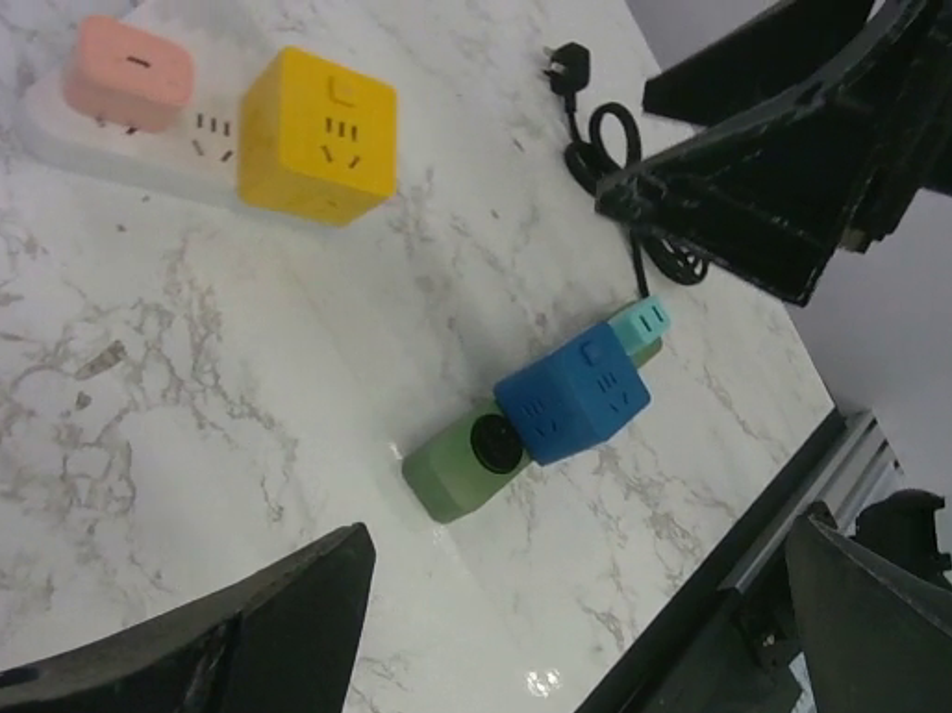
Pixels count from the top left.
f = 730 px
[request] Tell me the width of the yellow block located at (317, 119) in the real world.
[reply] Something like 0.080 metres.
[request] So how far is the yellow block located at (317, 119) from the pink block located at (132, 78)?
[reply] Roughly 0.075 metres.
